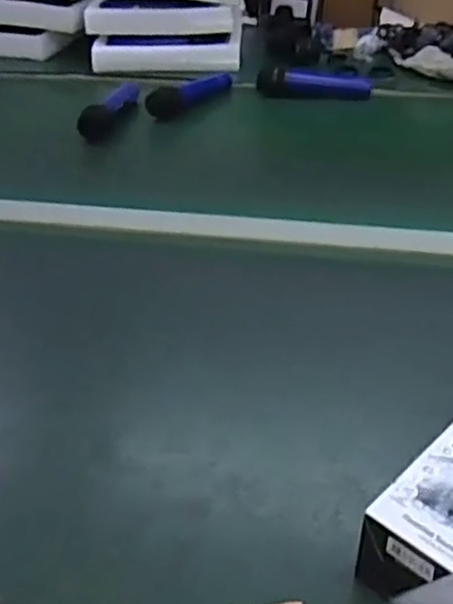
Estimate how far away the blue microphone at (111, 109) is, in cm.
121.4
